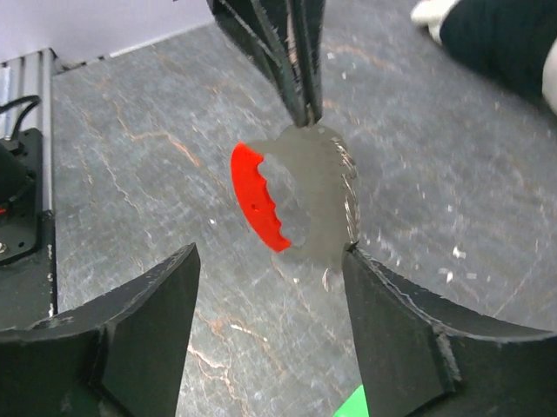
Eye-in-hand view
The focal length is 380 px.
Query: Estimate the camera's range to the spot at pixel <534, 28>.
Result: About 32.6 centimetres.
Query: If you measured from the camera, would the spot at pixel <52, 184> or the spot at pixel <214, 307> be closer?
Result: That's the spot at pixel <214, 307>.
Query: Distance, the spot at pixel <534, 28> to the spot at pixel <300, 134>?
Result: approx 25.7 centimetres
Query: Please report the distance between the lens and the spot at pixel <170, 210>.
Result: Estimated at 38.9 centimetres.
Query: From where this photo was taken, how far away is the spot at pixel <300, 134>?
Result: About 22.6 centimetres.
